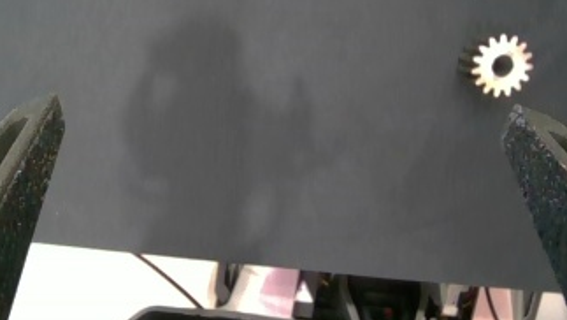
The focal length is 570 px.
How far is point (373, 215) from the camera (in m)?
0.43
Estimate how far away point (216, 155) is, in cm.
41.8
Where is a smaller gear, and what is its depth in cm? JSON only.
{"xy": [495, 64], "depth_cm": 39.7}
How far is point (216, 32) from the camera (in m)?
0.40
